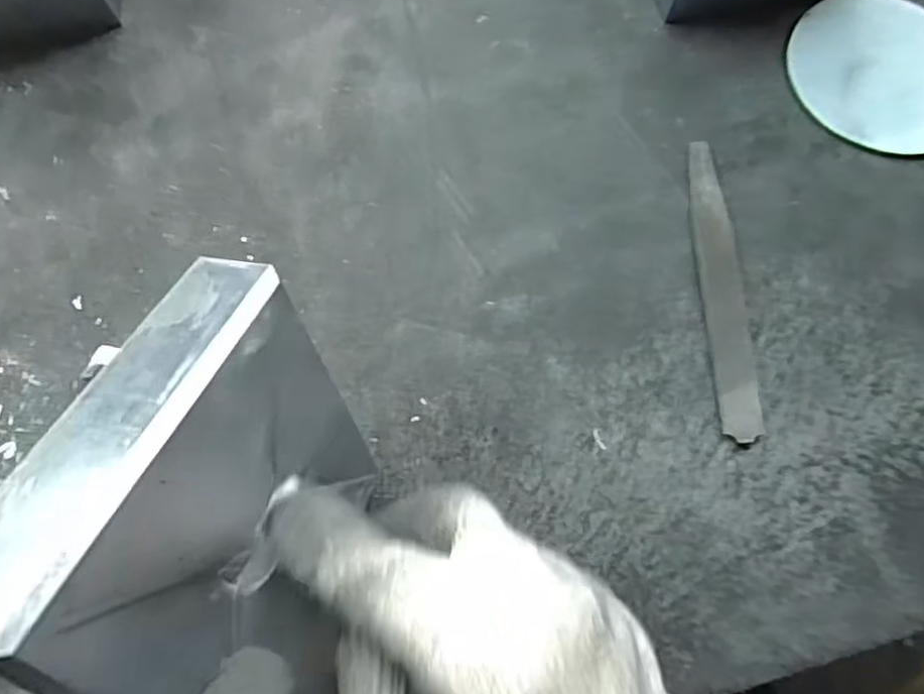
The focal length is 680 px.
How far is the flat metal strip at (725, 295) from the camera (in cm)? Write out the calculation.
Opposite edges: (700, 141), (745, 447)
Real span ≈ 16.4 cm
Apparent span = √((745 - 700)² + (447 - 141)²) = 309 px
Distance = focal length × real span / apparent span = 680 × 16.4 / 309 = 36.1 cm
